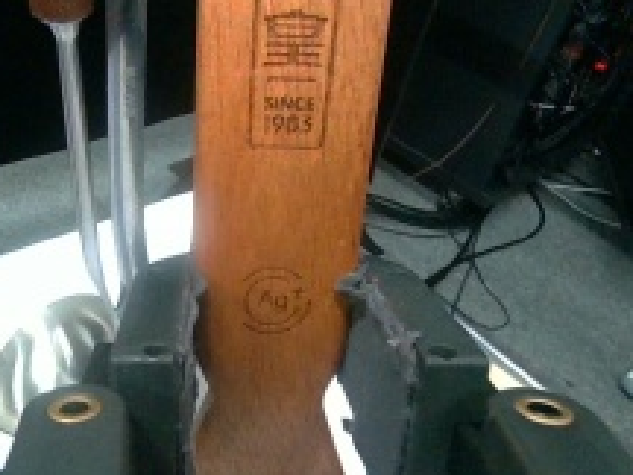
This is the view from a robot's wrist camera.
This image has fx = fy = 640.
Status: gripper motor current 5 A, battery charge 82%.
How far apart are the wooden spatula @ 276,294 and pixel 602,192 in real space, point to point, in metres? Format: JSON Answer: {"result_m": 2.06}
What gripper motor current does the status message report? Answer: The reported gripper motor current is 5 A.
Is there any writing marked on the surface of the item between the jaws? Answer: Yes, there is.
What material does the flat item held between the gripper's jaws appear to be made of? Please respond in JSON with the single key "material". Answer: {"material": "wood"}
Of pixel 7,262 and the wooden spatula @ 276,294, which one is farther from the camera? Format: JSON Answer: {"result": "pixel 7,262"}
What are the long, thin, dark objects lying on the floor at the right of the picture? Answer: They are black cables.
